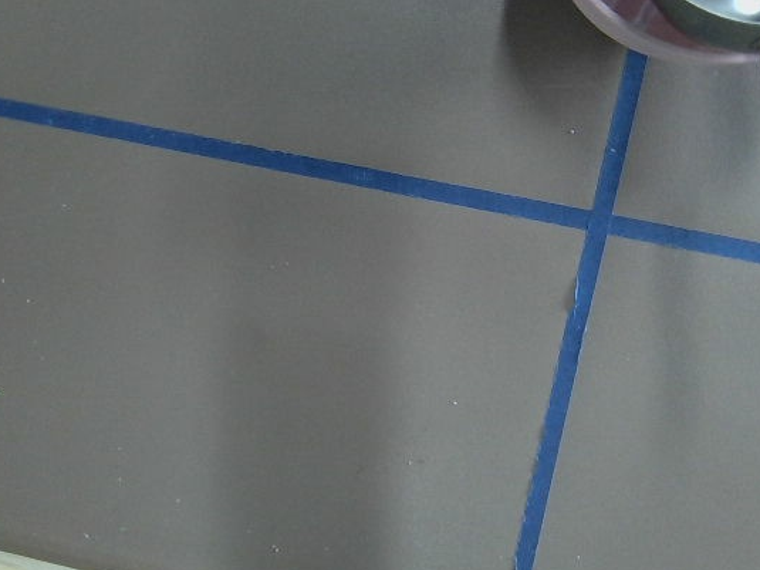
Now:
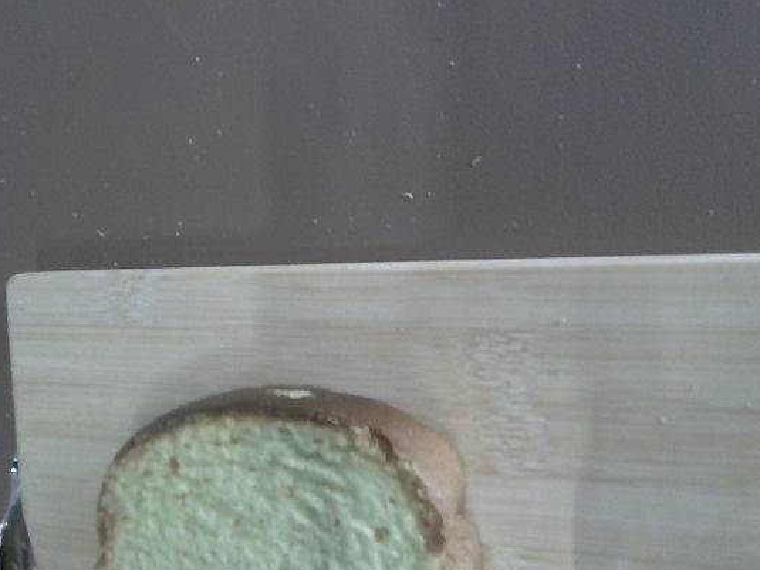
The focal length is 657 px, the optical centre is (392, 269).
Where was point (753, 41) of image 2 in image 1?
[254, 514]
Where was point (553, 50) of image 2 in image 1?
[169, 489]
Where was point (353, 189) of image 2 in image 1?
[57, 524]
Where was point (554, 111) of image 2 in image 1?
[164, 517]
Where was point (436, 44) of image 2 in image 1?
[114, 467]
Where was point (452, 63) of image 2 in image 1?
[120, 478]
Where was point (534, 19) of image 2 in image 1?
[163, 471]
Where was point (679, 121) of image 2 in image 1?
[217, 539]
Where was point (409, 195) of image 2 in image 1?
[86, 536]
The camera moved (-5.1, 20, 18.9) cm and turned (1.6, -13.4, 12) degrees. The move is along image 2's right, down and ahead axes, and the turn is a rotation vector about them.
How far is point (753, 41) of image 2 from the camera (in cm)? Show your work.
Match in image 1: (254, 514)
Lens distortion: small
With the camera's turn undone = (254, 514) rotated by (-1.6, 13.4, -12) degrees = (463, 539)
Shift in y = 539 - 41 = 498 px
Pixels from centre = 539 - 269 = 270 px
Depth = (focal length * move down - pixels from centre * move ahead) / shift = (657 * 20 - 270 * 18.9) / 498 = (13140 - 5103) / 498 = 8037 / 498 = 16.1 cm
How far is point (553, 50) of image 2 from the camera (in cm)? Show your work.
Match in image 1: (169, 489)
Lens distortion: small
With the camera's turn undone = (169, 489) rotated by (-1.6, 13.4, -12) degrees = (378, 525)
Shift in y = 525 - 50 = 475 px
Pixels from centre = 525 - 269 = 256 px
Depth = (focal length * move down - pixels from centre * move ahead) / shift = (657 * 20 - 256 * 18.9) / 475 = (13140 - 4838.4) / 475 = 8301.6 / 475 = 17.5 cm
